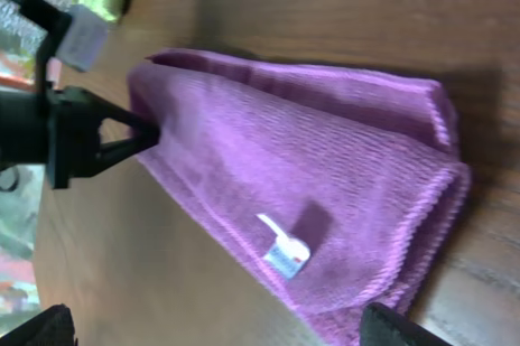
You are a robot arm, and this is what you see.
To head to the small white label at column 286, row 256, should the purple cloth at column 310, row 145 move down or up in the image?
down
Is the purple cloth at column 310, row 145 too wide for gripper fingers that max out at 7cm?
yes
